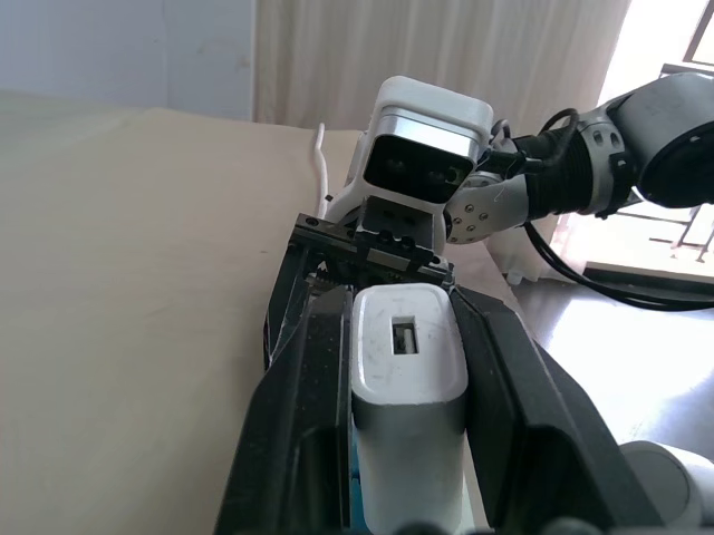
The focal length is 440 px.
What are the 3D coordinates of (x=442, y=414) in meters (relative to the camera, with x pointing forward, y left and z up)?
(0.075, -0.014, -0.024)

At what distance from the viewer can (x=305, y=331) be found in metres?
0.080

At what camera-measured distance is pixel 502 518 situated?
0.070 meters

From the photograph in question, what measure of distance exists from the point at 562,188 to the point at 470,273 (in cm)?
8.2

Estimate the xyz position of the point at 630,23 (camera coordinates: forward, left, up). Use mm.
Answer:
(1257, -787, 719)

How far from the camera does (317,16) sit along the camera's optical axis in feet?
4.043

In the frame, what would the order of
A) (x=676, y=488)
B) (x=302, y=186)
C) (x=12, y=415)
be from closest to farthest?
(x=12, y=415)
(x=676, y=488)
(x=302, y=186)

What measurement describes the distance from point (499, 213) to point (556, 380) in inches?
9.24

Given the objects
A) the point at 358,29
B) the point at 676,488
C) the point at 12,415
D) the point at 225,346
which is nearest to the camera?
the point at 12,415

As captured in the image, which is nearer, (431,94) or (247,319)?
(431,94)

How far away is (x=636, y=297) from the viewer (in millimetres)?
317

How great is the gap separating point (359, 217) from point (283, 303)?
5.5 cm

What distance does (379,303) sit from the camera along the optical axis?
0.095 metres

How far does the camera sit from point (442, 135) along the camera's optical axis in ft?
0.529

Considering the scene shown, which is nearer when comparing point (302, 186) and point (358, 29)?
point (302, 186)

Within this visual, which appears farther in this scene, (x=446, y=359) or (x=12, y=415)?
(x=12, y=415)

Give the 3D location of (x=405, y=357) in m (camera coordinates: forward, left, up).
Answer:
(0.081, -0.009, -0.016)

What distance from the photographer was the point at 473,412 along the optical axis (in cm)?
7.6

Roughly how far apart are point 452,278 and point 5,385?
189mm

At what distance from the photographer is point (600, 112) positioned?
10.98 inches

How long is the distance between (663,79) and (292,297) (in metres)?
0.258

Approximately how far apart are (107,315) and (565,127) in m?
0.284

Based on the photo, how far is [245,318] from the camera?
0.226m
